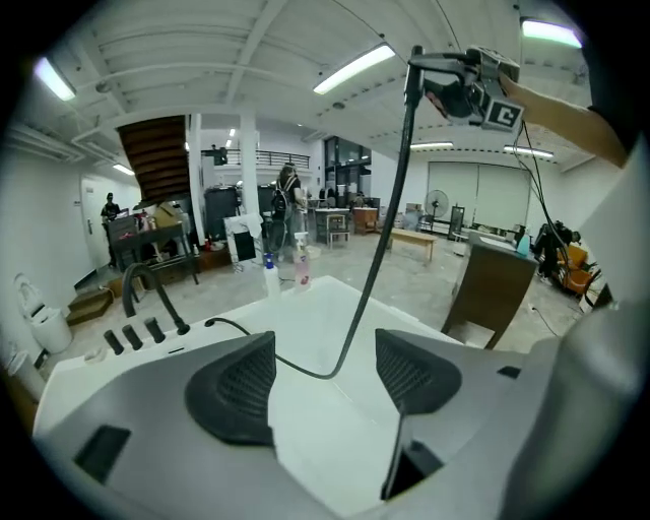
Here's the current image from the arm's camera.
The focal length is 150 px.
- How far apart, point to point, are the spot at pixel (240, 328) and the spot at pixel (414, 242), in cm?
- Approximately 254.1 cm.
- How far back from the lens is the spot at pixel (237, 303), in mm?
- The depth is 1442 mm.
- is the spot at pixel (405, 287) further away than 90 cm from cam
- Yes
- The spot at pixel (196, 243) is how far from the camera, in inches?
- 83.8 in.
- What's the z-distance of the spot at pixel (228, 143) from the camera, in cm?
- 554.7 cm, roughly.
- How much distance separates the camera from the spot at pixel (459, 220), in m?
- Its depth is about 3.705 m.
